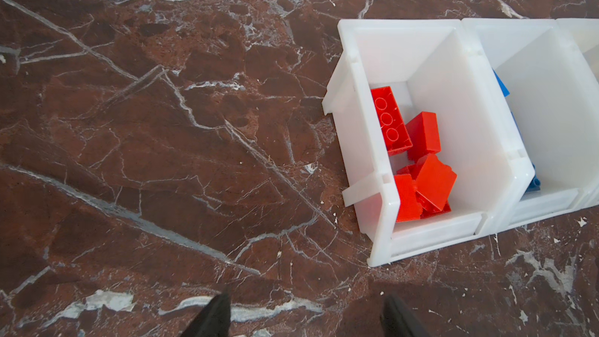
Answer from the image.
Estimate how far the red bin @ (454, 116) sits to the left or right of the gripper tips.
Right: 14.3 cm.

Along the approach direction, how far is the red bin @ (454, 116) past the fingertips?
17.1 cm.

